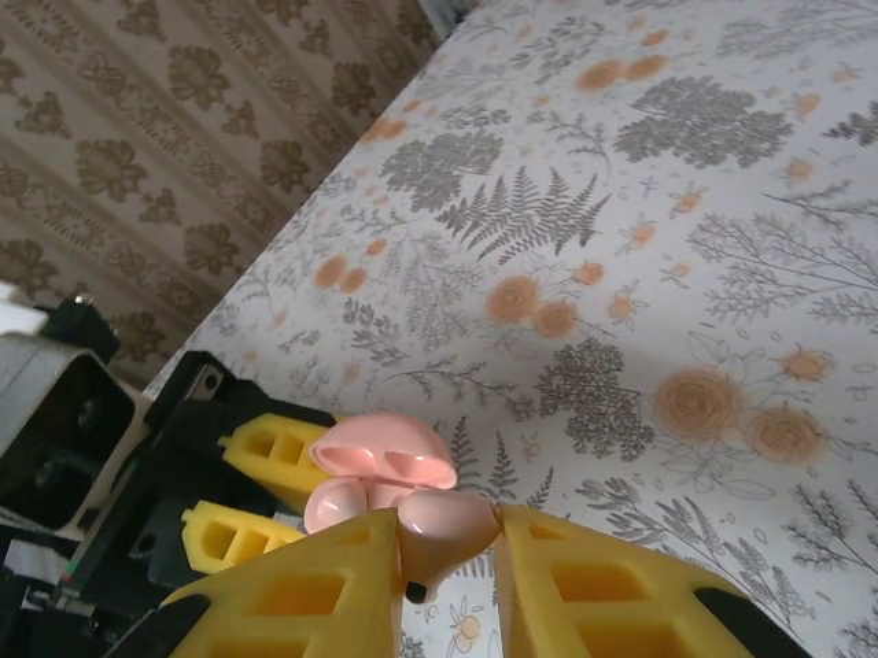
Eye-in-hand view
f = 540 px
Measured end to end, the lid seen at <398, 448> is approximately 4.1 cm.
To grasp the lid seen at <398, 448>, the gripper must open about 2.1 cm.
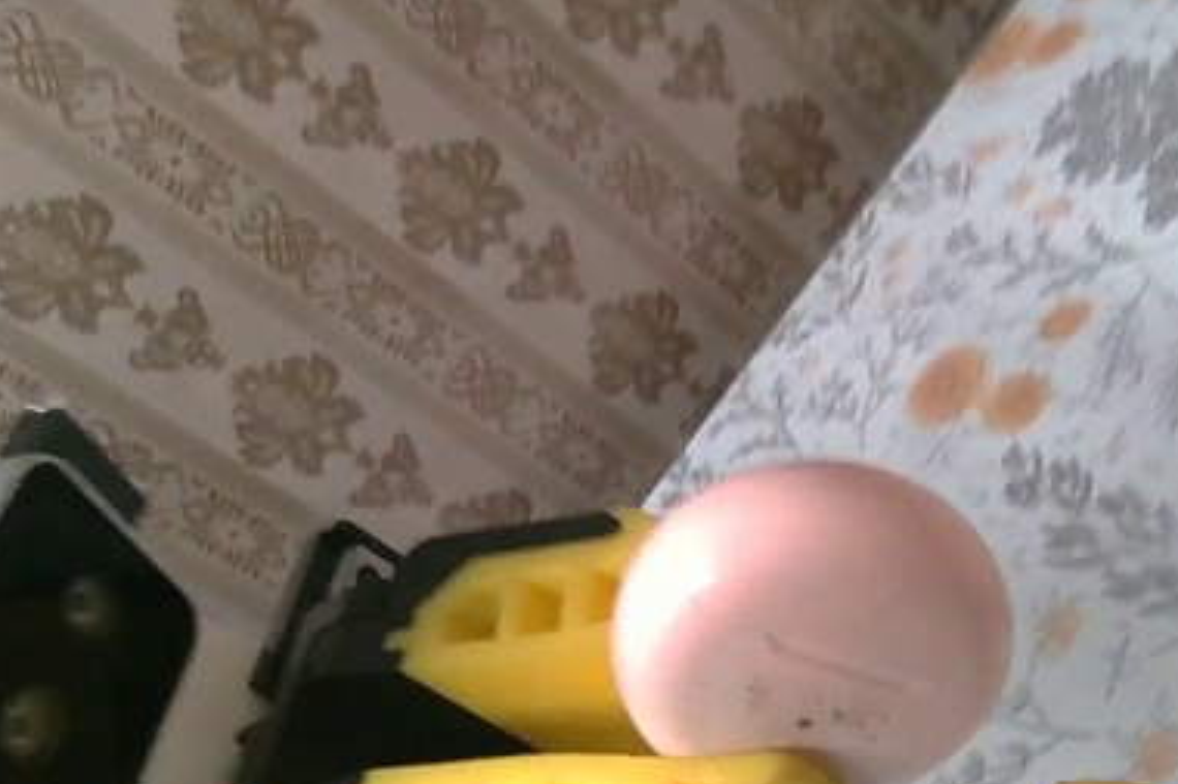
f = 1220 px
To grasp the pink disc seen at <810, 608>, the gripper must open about 4.6 cm.
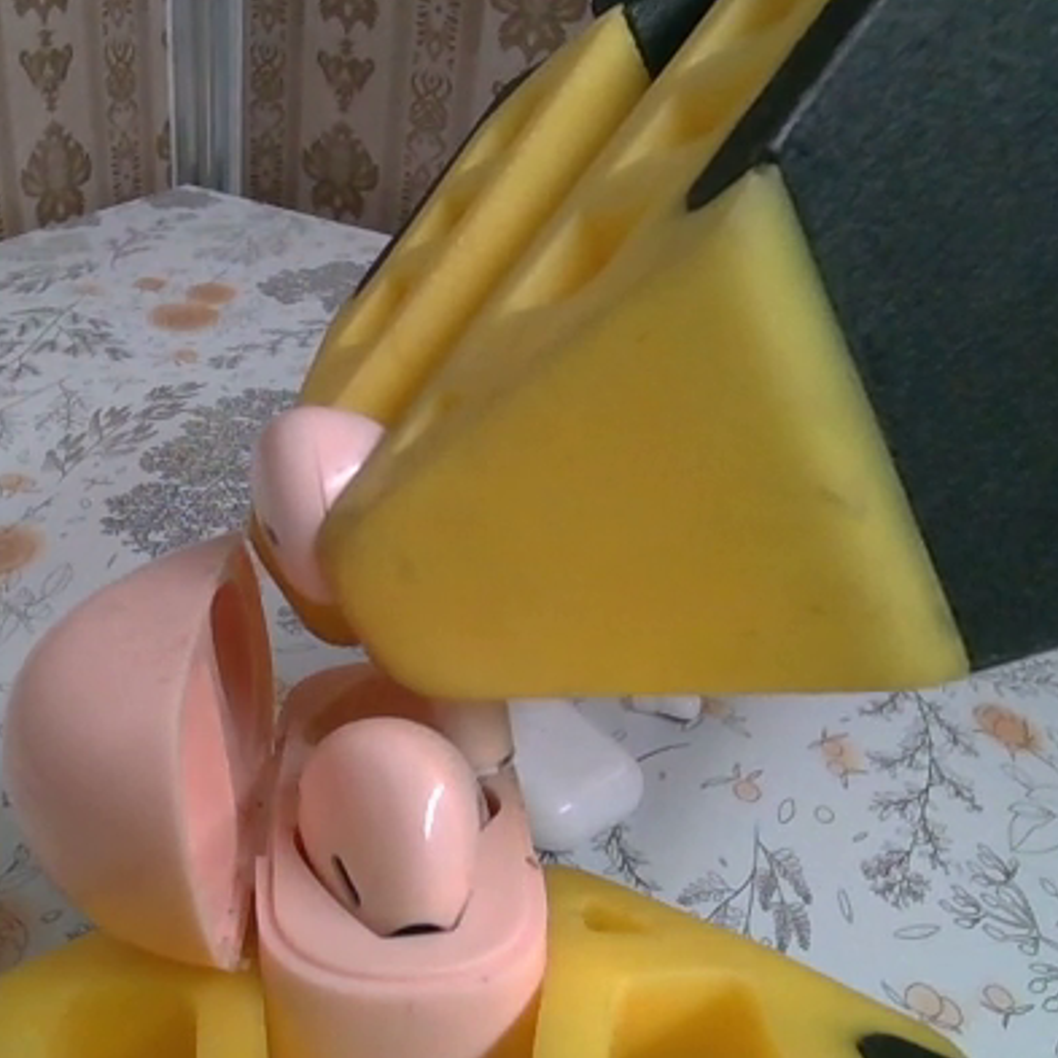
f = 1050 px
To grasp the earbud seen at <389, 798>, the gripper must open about 1.3 cm.
